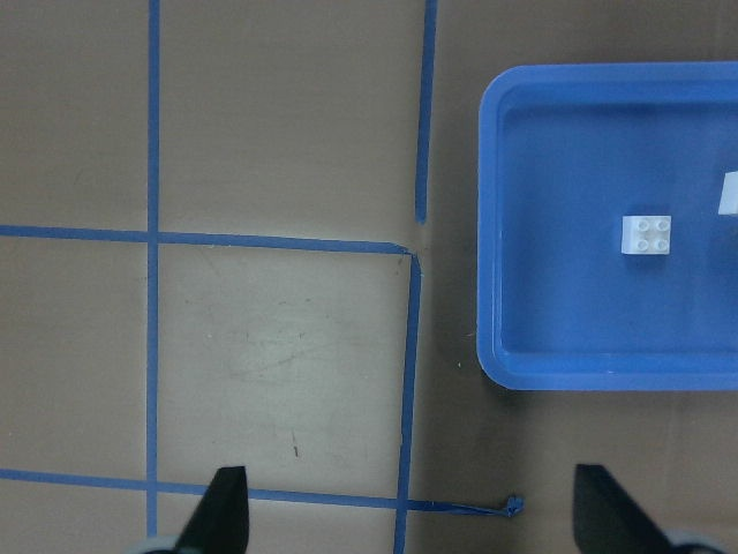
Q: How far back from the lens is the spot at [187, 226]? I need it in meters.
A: Approximately 0.488 meters.
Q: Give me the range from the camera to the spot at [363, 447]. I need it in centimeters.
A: The depth is 50.1 centimeters.
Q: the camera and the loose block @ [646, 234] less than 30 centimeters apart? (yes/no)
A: no
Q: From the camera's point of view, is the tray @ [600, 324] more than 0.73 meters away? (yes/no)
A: no
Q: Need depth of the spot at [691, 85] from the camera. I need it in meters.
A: It's roughly 0.428 meters from the lens.
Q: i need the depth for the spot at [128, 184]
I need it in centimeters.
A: Somewhere near 48.7 centimeters.
